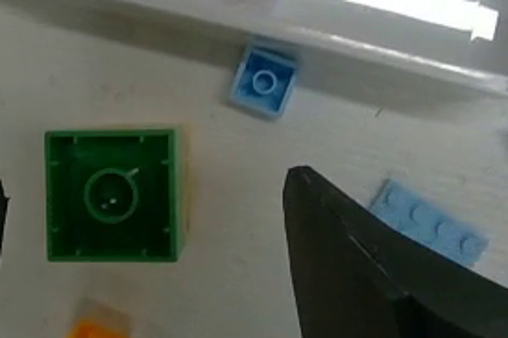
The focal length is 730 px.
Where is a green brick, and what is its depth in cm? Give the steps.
Pixel: (113, 181)
Opposite edges: (47, 194), (181, 194)
Size in pixels = 181 - 47 = 134 px
Physical size ≈ 3.3 cm
Distance = focal length · physical size / size in pixels = 730 · 3.3 / 134 = 18.0 cm
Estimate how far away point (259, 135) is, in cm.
21.0
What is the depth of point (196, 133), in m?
0.212
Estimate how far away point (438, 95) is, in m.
0.204
